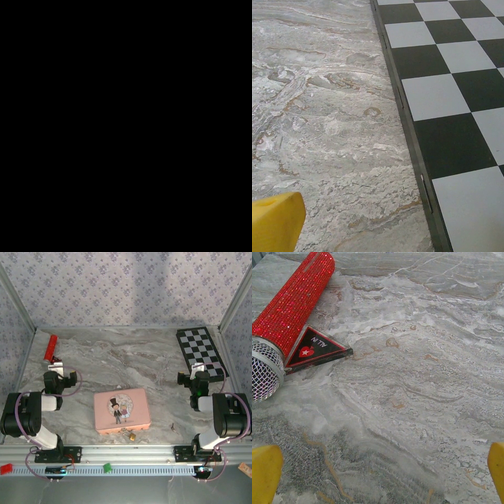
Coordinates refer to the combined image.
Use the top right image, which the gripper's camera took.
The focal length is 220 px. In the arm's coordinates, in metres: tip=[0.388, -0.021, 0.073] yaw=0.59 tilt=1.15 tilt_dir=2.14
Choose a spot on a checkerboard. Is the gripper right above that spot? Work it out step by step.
Checkerboard: at (479, 97)
Where the gripper would land: (405, 231)
Offset right in the picture ≈ 0.050 m
Offset up in the picture ≈ 0.078 m
Picture right, in the arm's axes = (cos(yaw), sin(yaw)) = (cos(0.59), sin(0.59)) = (0.831, 0.556)
Picture up, in the arm's axes = (-sin(yaw), cos(yaw)) = (-0.556, 0.831)
Move = offset right × picture right + offset up × picture up = 0.050 × (0.831, 0.556) + 0.078 × (-0.556, 0.831) = (-0.002, 0.093) m
New position = tip + move = (0.388, -0.021) + (-0.002, 0.093) = (0.386, 0.072) m
Distance to move = √((-0.002)² + 0.093²) = 0.093 m
Lined up (within 0.02 m)? 0.093 ≥ 0.02, so no
